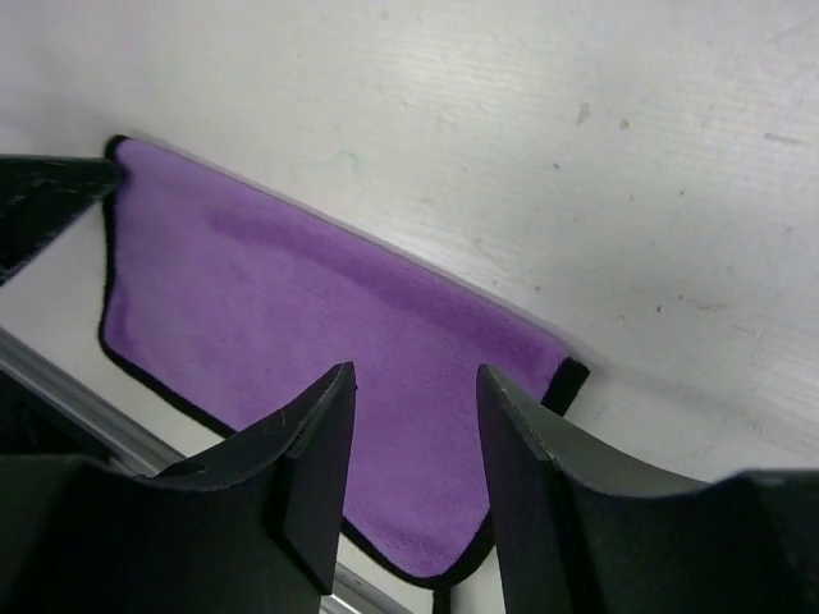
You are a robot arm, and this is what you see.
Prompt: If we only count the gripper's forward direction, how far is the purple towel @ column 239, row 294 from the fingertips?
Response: 108 millimetres

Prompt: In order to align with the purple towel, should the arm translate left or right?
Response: Left

